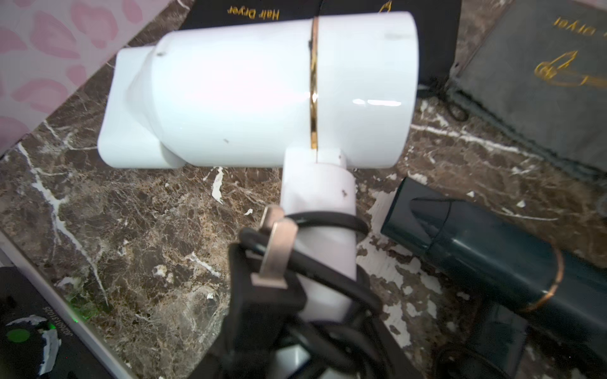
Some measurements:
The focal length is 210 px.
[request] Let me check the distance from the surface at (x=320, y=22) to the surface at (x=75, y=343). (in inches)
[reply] Roughly 13 in.
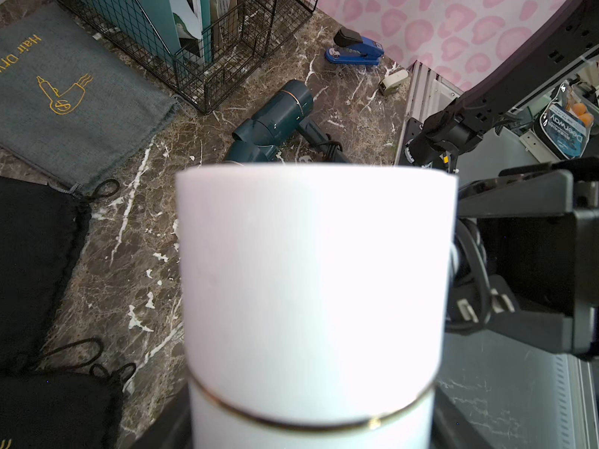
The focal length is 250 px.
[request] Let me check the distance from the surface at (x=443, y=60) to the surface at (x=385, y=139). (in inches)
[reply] Roughly 13 in.
